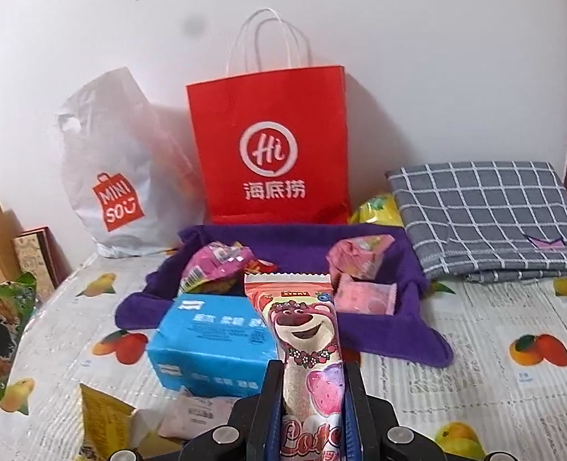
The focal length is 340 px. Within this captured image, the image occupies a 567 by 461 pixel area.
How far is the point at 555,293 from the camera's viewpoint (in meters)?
0.348

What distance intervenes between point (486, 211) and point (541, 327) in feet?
0.725

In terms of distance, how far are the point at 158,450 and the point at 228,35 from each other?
613 millimetres

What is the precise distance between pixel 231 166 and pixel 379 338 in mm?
337

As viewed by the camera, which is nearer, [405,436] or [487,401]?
[405,436]

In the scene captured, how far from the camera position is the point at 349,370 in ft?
0.331

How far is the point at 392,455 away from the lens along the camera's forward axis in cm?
6.3

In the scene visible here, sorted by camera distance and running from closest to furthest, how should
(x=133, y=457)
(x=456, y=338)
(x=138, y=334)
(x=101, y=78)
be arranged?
1. (x=133, y=457)
2. (x=456, y=338)
3. (x=138, y=334)
4. (x=101, y=78)

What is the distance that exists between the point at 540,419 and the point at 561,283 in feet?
0.850

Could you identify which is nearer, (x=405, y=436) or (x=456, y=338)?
(x=405, y=436)

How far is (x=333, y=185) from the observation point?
1.629ft

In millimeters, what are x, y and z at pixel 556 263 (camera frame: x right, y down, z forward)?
(391, 30, 366)

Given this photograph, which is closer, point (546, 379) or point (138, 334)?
point (546, 379)

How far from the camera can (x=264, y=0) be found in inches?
19.29

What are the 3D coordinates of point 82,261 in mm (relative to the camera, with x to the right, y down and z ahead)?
(-563, 62, 815)

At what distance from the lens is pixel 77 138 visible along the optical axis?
1.479 ft

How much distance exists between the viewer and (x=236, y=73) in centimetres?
55.3

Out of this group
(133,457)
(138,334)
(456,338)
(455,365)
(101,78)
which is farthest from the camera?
(101,78)

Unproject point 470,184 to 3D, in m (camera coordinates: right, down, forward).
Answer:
(0.307, -0.088, 0.498)

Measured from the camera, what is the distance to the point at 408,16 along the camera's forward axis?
46.3cm

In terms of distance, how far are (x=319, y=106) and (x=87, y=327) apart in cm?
44.5

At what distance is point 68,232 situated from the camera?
78.1 centimetres

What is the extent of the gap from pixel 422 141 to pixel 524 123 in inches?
8.28
